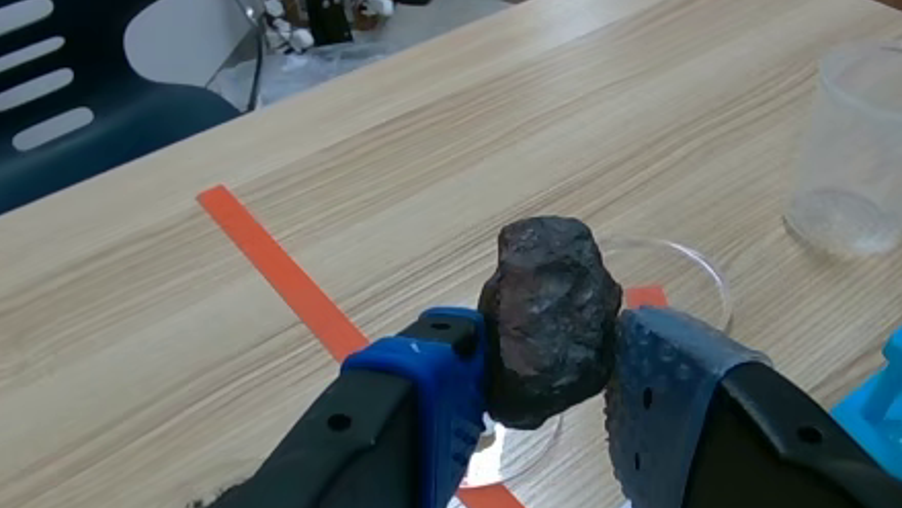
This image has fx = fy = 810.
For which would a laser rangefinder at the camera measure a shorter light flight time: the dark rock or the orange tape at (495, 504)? the dark rock
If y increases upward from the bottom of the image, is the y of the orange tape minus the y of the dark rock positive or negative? negative
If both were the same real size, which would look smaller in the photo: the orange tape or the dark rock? the orange tape
